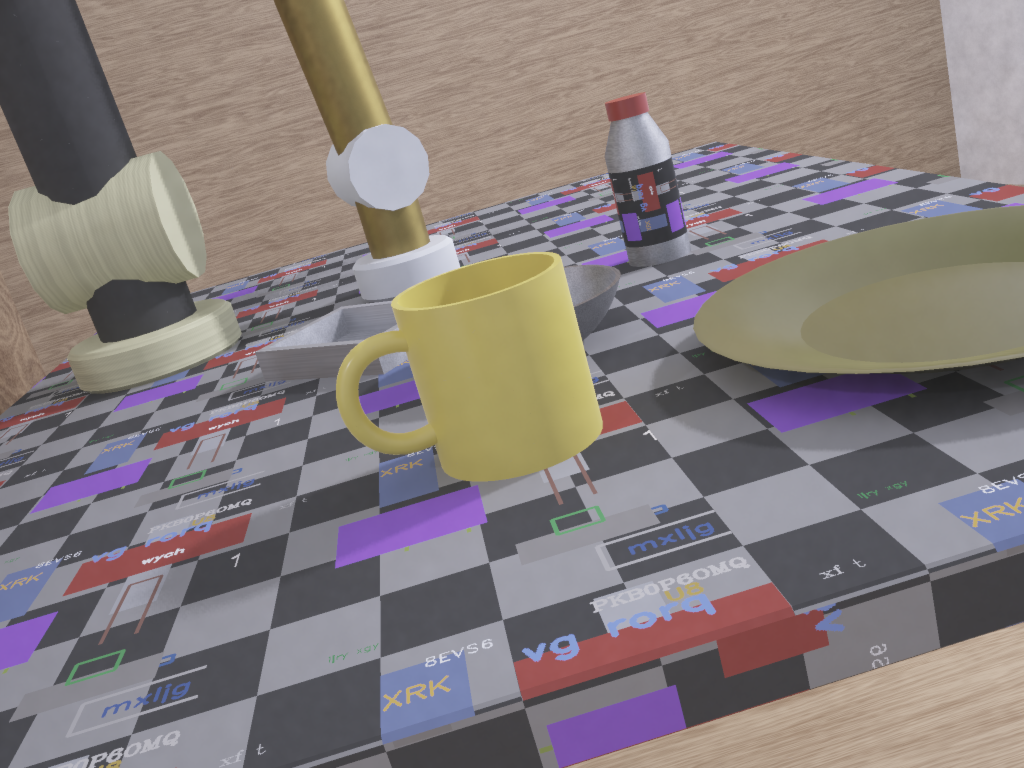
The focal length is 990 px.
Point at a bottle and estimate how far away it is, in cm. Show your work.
Position in the image: (644, 184)
Edges: (624, 96), (661, 263)
Apparent span = √((661 - 624)² + (263 - 96)²) = 171 px
Actual span ≈ 12.1 cm
Depth = focal length · actual span / apparent span = 990 · 12.1 / 171 = 70.1 cm
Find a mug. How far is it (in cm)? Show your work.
Position in the image: (486, 370)
Edges: (339, 409), (583, 348)
Apparent span = √((583 - 339)² + (409 - 348)²) = 252 px
Actual span ≈ 11.0 cm
Depth = focal length · actual span / apparent span = 990 · 11.0 / 252 = 43.2 cm
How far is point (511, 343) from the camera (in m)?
0.413
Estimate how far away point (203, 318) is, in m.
0.821
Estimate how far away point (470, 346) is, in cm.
41.2
